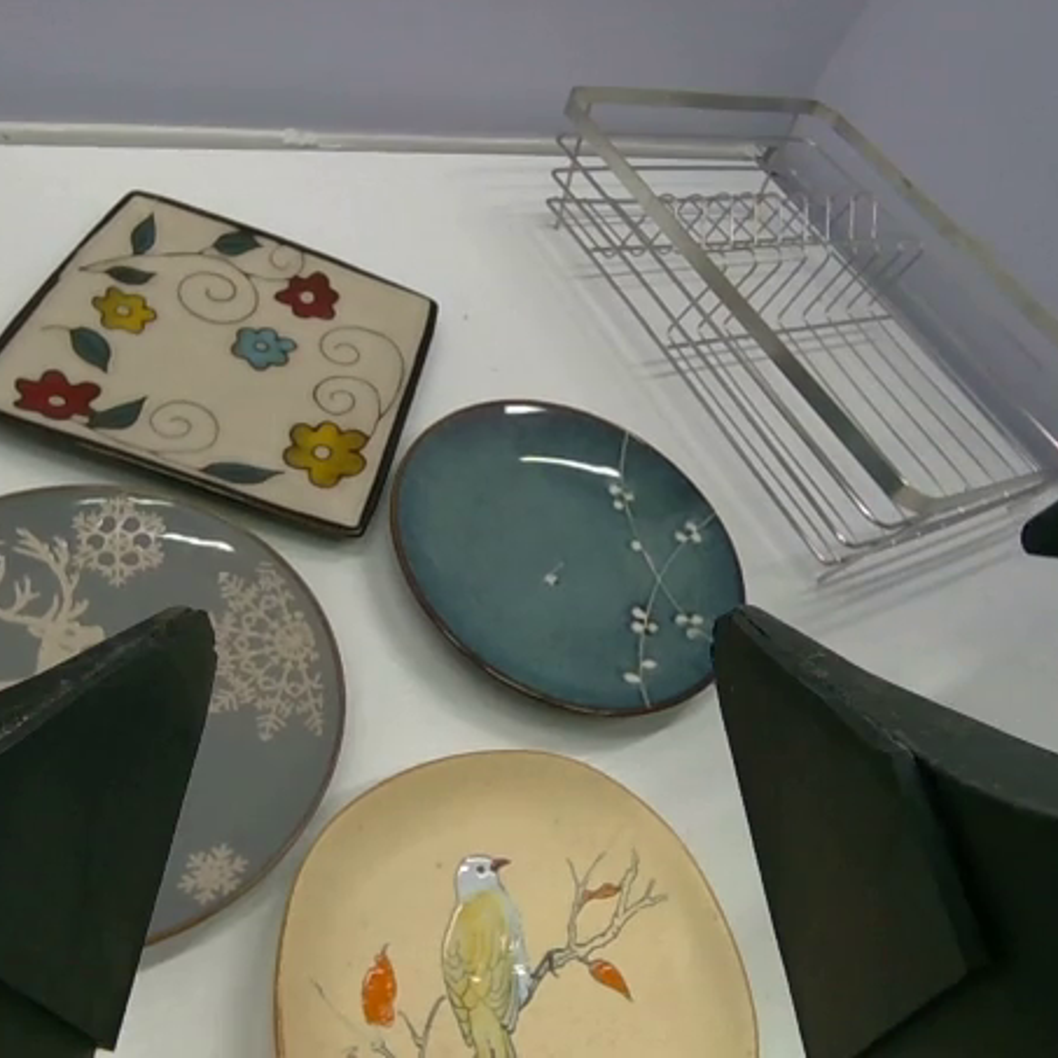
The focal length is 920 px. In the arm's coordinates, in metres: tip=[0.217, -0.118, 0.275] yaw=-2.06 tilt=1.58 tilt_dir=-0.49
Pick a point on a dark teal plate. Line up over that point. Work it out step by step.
Dark teal plate: at (561, 550)
Spot straight below the gripper: (259, 984)
Gap right in the image ≈ 0.134 m
Gap up in the image ≈ 0.236 m
Image right, in the arm's axes = (cos(yaw), sin(yaw)) = (cos(-2.06), sin(-2.06)) = (-0.470, -0.883)
Image up, in the arm's axes = (-sin(yaw), cos(yaw)) = (0.883, -0.470)
Move = gap right × image right + gap up × image up = 0.134 × (-0.470, -0.883) + 0.236 × (0.883, -0.470) = (0.145, -0.229) m
Target = tip + move = (0.217, -0.118) + (0.145, -0.229) = (0.362, -0.347) m
Length of the move = √(0.145² + (-0.229)²) = 0.271 m
Lined up before the move (within 0.02 m)? 0.271 ≥ 0.02, so no
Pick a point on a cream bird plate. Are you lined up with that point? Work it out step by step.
Cream bird plate: at (493, 907)
Spot straight below the gripper: (259, 984)
Gap right in the image ≈ 0.094 m
Gap up in the image ≈ 0.038 m
Image right, in the arm's axes = (cos(yaw), sin(yaw)) = (cos(-2.06), sin(-2.06)) = (-0.470, -0.883)
Image up, in the arm's axes = (-sin(yaw), cos(yaw)) = (0.883, -0.470)
Move = gap right × image right + gap up × image up = 0.094 × (-0.470, -0.883) + 0.038 × (0.883, -0.470) = (-0.011, -0.101) m
Target = tip + move = (0.217, -0.118) + (-0.011, -0.101) = (0.206, -0.219) m
Length of the move = √((-0.011)² + (-0.101)²) = 0.102 m
Lined up (within 0.02 m)? 0.102 ≥ 0.02, so no
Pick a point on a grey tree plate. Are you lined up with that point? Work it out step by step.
Grey tree plate: at (15, 580)
Spot straight below the gripper: (259, 984)
Gap right in the image ≈ -0.135 m
Gap up in the image ≈ 0.153 m
Image right, in the arm's axes = (cos(yaw), sin(yaw)) = (cos(-2.06), sin(-2.06)) = (-0.470, -0.883)
Image up, in the arm's axes = (-sin(yaw), cos(yaw)) = (0.883, -0.470)
Move = gap right × image right + gap up × image up = -0.135 × (-0.470, -0.883) + 0.153 × (0.883, -0.470) = (0.199, 0.047) m
Target = tip + move = (0.217, -0.118) + (0.199, 0.047) = (0.416, -0.071) m
Length of the move = √(0.199² + 0.047²) = 0.204 m
Lined up (within 0.02 m)? 0.204 ≥ 0.02, so no
